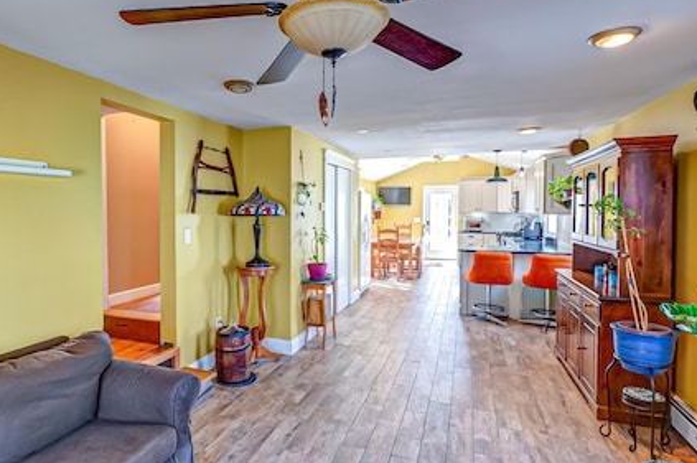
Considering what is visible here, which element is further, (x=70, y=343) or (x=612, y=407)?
(x=612, y=407)

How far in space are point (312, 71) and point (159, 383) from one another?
1.95 metres

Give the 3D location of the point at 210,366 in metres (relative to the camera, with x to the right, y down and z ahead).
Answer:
(-1.32, 1.27, 3.85)

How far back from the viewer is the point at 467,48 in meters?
2.34

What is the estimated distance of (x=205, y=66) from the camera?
2374mm

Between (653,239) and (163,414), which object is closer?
(163,414)

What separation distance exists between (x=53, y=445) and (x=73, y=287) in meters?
0.97

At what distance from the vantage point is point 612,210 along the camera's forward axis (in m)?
3.15

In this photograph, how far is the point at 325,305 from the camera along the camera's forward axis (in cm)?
475

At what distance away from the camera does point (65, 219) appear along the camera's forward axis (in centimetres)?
234

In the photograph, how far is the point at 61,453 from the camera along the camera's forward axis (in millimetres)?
1690

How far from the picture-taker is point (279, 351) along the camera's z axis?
438 centimetres

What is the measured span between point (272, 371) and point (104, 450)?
2.25 metres

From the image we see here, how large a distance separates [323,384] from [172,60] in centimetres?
281

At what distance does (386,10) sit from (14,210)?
7.00ft

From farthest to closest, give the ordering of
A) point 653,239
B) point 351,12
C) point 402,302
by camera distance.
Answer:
point 402,302, point 653,239, point 351,12

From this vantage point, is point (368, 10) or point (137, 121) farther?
point (137, 121)

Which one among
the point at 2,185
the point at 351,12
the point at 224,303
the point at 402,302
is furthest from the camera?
the point at 402,302

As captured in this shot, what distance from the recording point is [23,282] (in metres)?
2.09

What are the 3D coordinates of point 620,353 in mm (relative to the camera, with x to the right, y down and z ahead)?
(1608, 739, 2884)

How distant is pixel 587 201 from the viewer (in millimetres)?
3993

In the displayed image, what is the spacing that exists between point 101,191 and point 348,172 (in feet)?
14.0

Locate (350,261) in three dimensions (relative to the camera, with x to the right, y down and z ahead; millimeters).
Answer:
(-38, 454, 6605)
